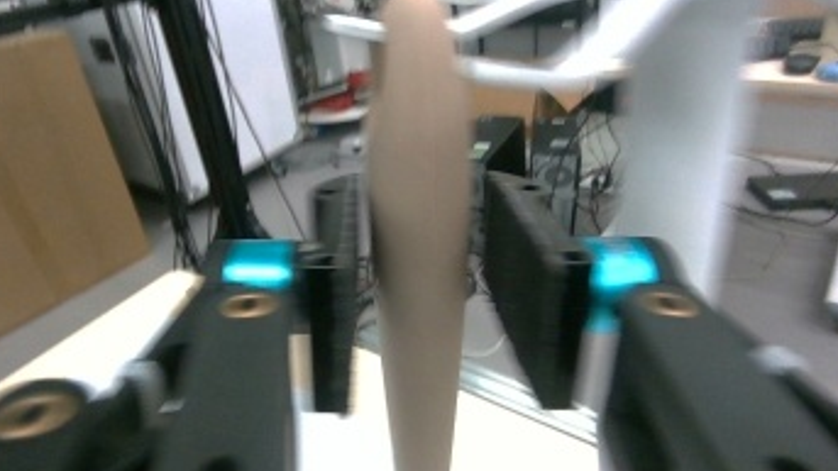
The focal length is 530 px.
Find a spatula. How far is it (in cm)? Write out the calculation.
Position in the image: (419, 247)
Edges: (375, 240), (467, 240)
Apparent size = 467 - 375 = 92 px
True size: about 1.7 cm
Depth = focal length * true size / apparent size = 530 * 1.7 / 92 = 9.8 cm
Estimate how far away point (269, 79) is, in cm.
257.8
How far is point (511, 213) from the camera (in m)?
0.092
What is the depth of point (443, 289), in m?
0.098
